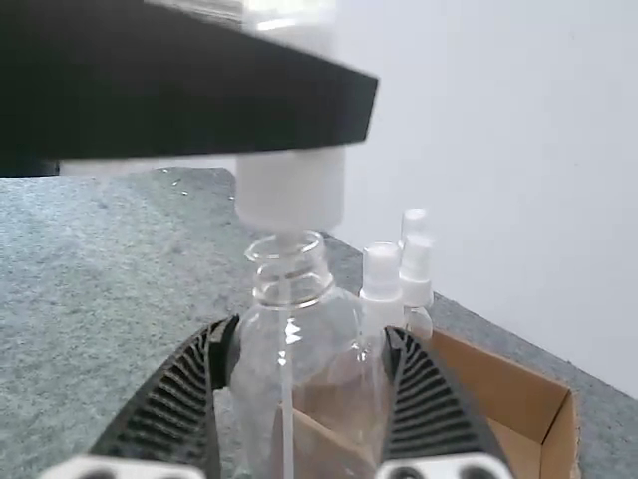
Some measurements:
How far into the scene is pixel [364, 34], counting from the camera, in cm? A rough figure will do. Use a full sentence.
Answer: The camera is separated from pixel [364, 34] by 53 cm.
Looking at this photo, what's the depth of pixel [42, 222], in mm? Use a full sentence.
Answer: The z-distance from the camera to pixel [42, 222] is 454 mm.
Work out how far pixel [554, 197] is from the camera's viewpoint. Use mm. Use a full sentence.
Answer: The estimated depth of pixel [554, 197] from the camera is 431 mm.
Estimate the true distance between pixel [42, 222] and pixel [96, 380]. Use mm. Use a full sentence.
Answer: The distance separating pixel [42, 222] and pixel [96, 380] is roughly 237 mm.
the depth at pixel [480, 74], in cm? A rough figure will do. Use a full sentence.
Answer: In camera coordinates, pixel [480, 74] has a depth of 46 cm.
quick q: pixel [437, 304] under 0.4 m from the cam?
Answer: No
